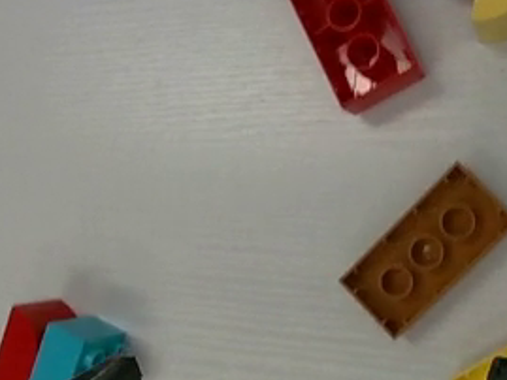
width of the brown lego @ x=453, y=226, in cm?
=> 3.0 cm
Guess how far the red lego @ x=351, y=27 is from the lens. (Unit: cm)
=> 26.9 cm
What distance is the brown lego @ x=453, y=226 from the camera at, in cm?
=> 27.5 cm
